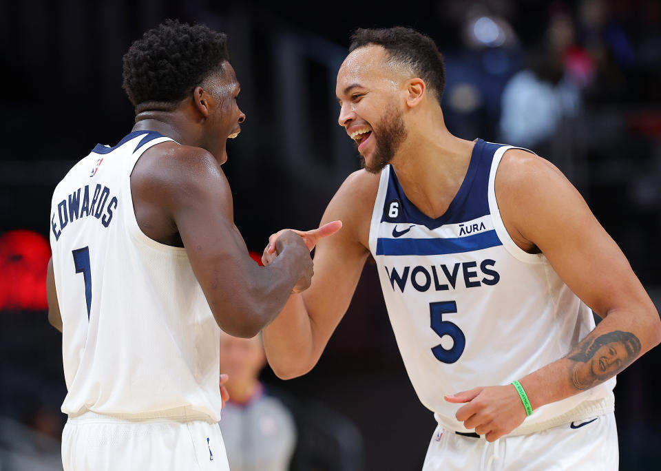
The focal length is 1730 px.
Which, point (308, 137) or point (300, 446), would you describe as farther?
point (308, 137)

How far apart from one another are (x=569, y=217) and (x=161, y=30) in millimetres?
1598

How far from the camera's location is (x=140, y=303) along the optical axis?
528 centimetres

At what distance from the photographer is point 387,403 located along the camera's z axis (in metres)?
17.4

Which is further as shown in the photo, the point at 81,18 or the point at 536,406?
the point at 81,18

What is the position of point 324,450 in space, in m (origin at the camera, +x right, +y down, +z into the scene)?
(-0.05, 1.89, 15.18)

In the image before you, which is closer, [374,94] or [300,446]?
[374,94]

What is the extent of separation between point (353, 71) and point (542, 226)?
1.16m

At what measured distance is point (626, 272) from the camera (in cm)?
615

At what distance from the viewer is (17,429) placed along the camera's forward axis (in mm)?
15406

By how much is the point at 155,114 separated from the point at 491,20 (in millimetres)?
13638

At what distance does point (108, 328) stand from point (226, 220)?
1.75 feet

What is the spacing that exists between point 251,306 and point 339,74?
2225 millimetres

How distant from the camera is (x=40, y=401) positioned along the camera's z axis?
51.4 ft

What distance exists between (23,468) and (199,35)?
876 cm

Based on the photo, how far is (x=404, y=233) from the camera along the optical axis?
696 cm

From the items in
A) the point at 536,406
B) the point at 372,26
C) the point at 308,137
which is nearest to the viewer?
the point at 536,406

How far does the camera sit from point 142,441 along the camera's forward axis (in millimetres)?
5277

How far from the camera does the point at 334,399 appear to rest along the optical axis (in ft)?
58.4

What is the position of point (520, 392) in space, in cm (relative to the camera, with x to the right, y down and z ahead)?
(64, 53, 580)

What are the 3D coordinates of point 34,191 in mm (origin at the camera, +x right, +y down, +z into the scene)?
(-2728, -403, 15930)

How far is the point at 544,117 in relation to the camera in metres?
16.2

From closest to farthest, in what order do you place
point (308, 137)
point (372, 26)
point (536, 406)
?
point (536, 406) < point (308, 137) < point (372, 26)
